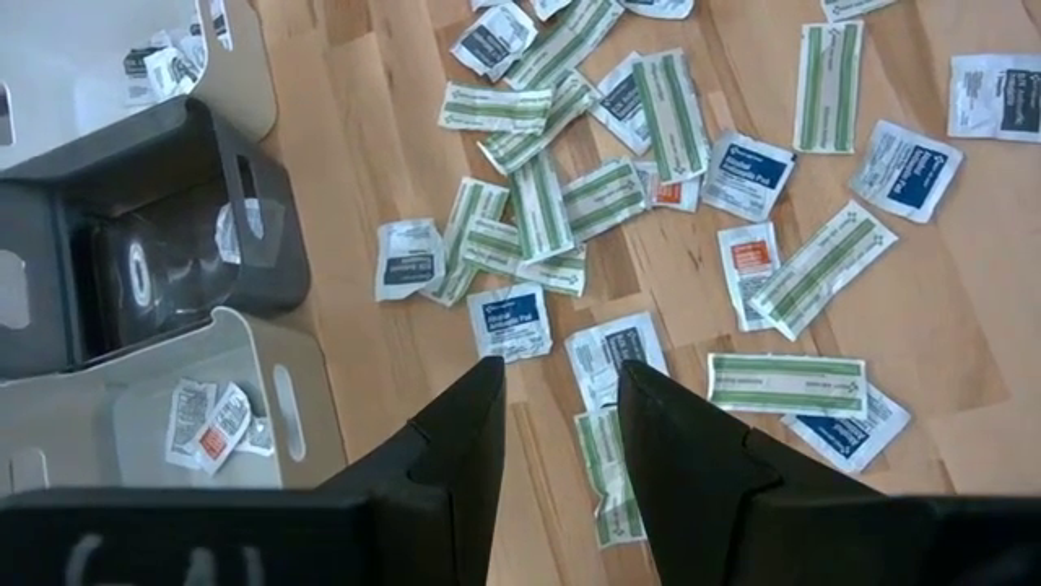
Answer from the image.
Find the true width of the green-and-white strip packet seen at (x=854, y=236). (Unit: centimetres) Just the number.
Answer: 3.4
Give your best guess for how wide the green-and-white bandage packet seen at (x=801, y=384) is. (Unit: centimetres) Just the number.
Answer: 3.2
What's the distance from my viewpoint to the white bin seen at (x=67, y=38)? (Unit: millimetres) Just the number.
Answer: 408
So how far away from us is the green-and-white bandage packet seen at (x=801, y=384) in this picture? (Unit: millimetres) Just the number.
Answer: 306
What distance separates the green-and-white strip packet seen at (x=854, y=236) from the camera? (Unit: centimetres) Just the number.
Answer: 31.1
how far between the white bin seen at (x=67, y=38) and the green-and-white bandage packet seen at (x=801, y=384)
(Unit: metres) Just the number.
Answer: 0.587
